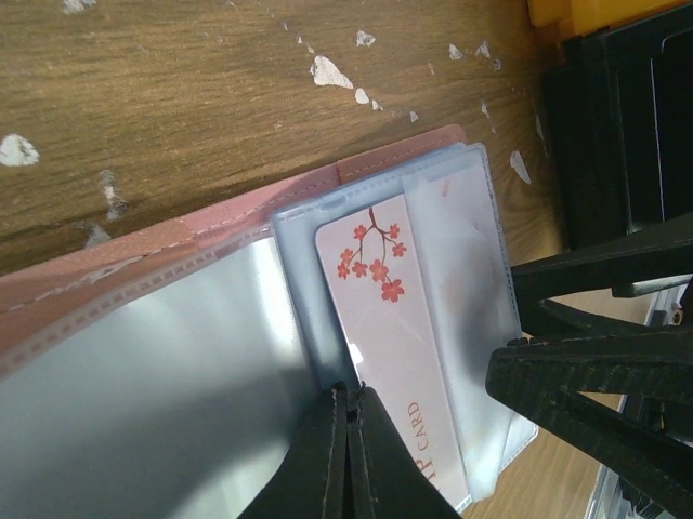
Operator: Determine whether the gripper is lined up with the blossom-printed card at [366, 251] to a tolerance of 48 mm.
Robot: yes
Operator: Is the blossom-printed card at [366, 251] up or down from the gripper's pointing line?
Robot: Up.
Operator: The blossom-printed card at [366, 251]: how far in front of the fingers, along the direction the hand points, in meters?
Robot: 0.015 m.
